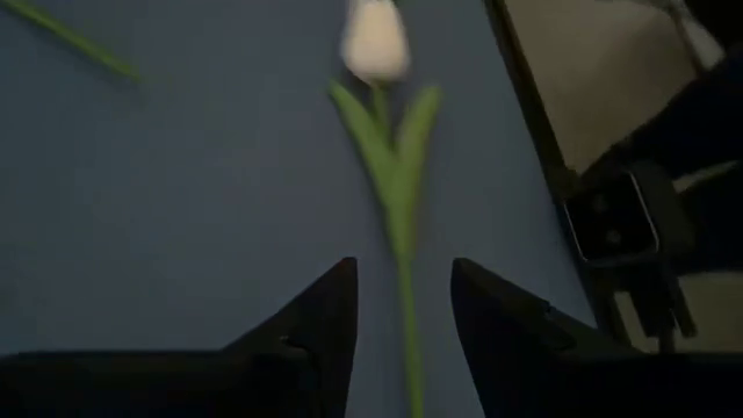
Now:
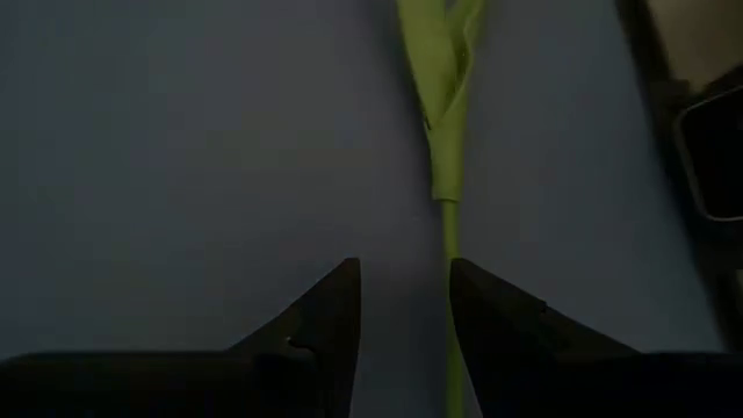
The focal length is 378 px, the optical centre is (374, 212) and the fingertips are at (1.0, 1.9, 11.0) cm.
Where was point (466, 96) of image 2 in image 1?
[415, 185]
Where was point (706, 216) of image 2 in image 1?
[584, 259]
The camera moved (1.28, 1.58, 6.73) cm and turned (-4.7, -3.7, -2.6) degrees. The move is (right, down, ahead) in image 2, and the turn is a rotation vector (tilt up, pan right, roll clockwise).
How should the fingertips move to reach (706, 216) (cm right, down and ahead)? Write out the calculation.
Same point in image 1: (584, 259)
Lens distortion: small
With the camera's turn undone = (584, 259) rotated by (4.7, 3.7, 2.6) degrees = (614, 239)
Parallax in x = 614 − 706 = -92 px
Pixels from centre = 614 − 374 = 240 px
Depth = (focal length × move right − pixels from centre × move ahead) / parallax = (378 × 1.28 − 240 × 6.73) / (-92) = (483.84 − 1615.2) / (-92) = -1131.36 / (-92) = 12.3 cm
Right of the camera ≈ 11.0 cm
Down from the camera ≈ 0.1 cm
From the fingertips = (right, down, depth) − fingertips = (11.0, 0.1, 12.3) − (1.0, 1.9, 11.0) = (10.0, -1.8, 1.3) cm
Between the fingers? no
